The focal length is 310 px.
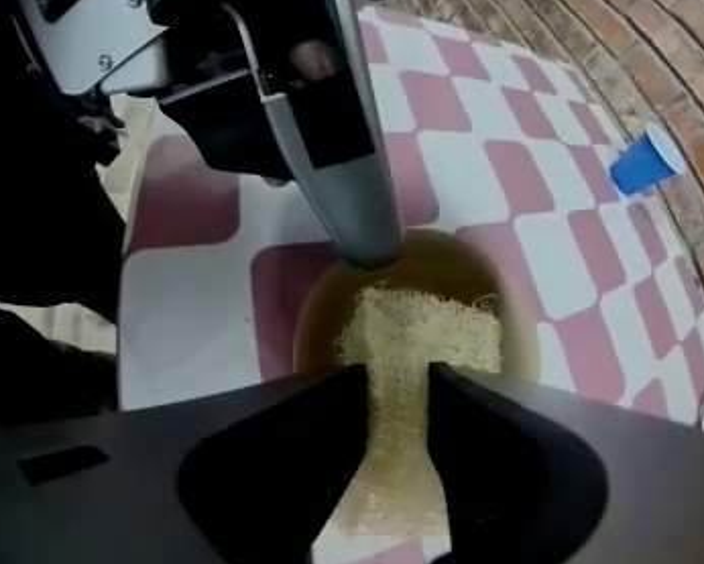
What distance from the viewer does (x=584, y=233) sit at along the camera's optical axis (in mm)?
260

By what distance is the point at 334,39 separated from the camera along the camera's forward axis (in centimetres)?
7.2

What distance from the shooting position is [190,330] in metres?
0.171

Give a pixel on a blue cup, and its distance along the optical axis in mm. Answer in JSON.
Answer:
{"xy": [641, 161], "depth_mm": 254}

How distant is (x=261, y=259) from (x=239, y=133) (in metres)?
0.080

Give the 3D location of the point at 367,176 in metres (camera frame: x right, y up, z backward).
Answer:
(0.005, 0.035, -0.097)

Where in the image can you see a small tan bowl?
(471, 275)

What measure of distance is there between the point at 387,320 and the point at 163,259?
0.458 feet

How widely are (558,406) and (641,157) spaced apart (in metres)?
0.386

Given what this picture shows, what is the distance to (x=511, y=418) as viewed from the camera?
2.53 inches

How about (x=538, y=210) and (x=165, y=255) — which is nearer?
(x=165, y=255)

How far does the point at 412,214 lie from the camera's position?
22.1 cm

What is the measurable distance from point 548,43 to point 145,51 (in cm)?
72.4

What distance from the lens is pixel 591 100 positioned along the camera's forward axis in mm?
366

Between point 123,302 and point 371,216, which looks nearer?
point 371,216

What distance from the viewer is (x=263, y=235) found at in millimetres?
194

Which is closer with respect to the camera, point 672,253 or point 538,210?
point 538,210

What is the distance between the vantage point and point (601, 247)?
0.259 metres

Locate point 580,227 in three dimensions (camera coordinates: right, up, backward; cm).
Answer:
(23.3, 4.8, -26.1)
